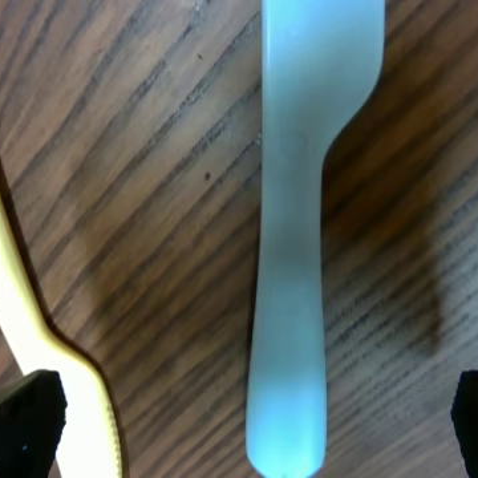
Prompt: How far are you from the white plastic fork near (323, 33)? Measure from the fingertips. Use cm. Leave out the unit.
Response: 8

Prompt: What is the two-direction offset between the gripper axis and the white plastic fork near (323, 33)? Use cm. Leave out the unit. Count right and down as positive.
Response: [1, -7]

